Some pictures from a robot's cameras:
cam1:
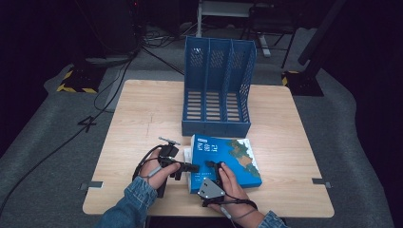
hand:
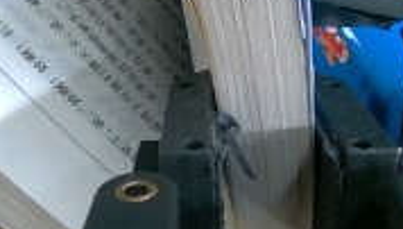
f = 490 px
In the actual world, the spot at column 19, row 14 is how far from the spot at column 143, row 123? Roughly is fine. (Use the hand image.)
5 centimetres
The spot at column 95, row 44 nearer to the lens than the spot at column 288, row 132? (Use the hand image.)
no
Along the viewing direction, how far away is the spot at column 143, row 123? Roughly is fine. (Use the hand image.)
17 centimetres
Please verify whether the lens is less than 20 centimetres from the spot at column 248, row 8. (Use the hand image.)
yes
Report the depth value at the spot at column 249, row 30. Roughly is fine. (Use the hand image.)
10 centimetres
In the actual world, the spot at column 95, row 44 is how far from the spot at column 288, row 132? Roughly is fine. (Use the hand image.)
9 centimetres
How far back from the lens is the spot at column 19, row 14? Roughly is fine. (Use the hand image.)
15 centimetres
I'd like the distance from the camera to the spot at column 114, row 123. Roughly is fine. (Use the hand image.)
16 centimetres
